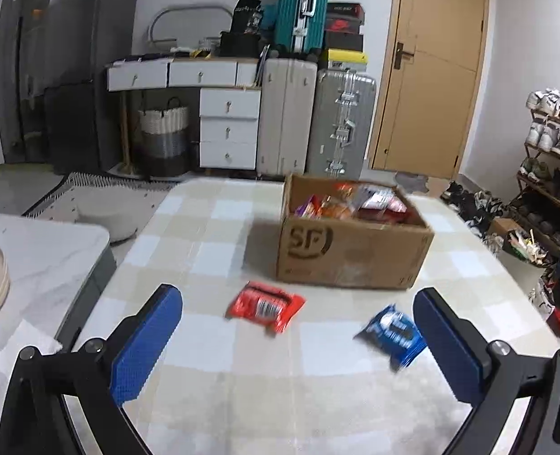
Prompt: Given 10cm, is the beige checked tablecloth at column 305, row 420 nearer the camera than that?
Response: no

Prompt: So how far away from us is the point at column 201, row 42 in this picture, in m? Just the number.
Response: 1.437

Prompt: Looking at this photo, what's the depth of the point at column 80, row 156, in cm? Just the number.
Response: 146.7

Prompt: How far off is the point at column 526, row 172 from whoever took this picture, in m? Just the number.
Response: 1.226

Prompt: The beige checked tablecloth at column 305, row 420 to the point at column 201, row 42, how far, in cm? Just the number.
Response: 190.2

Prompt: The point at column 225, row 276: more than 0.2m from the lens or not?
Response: yes

